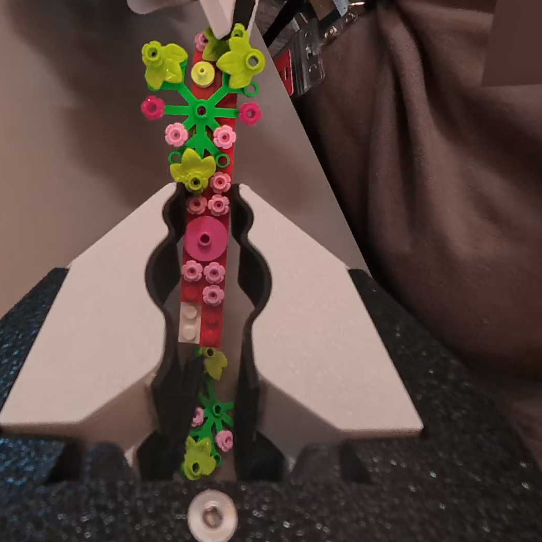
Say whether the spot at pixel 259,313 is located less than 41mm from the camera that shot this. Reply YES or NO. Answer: NO.
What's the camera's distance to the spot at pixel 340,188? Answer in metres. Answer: 0.312m.
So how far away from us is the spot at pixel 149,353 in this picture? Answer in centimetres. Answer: 7.4cm.
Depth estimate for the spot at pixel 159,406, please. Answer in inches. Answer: 2.8in.
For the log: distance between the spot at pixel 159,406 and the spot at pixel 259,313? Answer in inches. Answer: 1.0in.
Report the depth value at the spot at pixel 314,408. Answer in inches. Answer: 2.8in.
